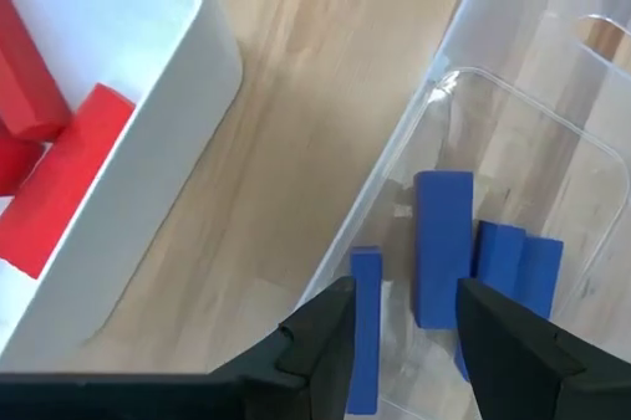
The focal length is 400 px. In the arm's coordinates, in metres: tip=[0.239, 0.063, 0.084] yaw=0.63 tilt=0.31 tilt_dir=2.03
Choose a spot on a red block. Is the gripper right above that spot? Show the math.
Red block: pixel (23, 236)
Going straight down, the gripper lands at: (386, 256)
Offset right in the image ≈ -0.165 m
Offset up in the image ≈ 0.013 m
Image right, in the arm's axes = (cos(yaw), sin(yaw)) = (cos(0.63), sin(0.63)) = (0.808, 0.589)
Image up, in the arm's axes = (-sin(yaw), cos(yaw)) = (-0.589, 0.808)
Move = offset right × image right + offset up × image up = -0.165 × (0.808, 0.589) + 0.013 × (-0.589, 0.808) = (-0.141, -0.087) m
Goal = tip + move = (0.239, 0.063) + (-0.141, -0.087) = (0.098, -0.024) m
Distance to move = √((-0.141)² + (-0.087)²) = 0.166 m
Lined up (within 0.02 m)? 0.166 ≥ 0.02, so no
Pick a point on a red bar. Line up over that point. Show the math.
Red bar: pixel (6, 155)
Going straight down, the gripper lands at: (386, 256)
Offset right in the image ≈ -0.169 m
Offset up in the image ≈ 0.048 m
Image right, in the arm's axes = (cos(yaw), sin(yaw)) = (cos(0.63), sin(0.63)) = (0.808, 0.589)
Image up, in the arm's axes = (-sin(yaw), cos(yaw)) = (-0.589, 0.808)
Move = offset right × image right + offset up × image up = -0.169 × (0.808, 0.589) + 0.048 × (-0.589, 0.808) = (-0.165, -0.061) m
Goal = tip + move = (0.239, 0.063) + (-0.165, -0.061) = (0.074, 0.002) m
Distance to move = √((-0.165)² + (-0.061)²) = 0.176 m
Lined up before moving (within 0.02 m)? 0.176 ≥ 0.02, so no
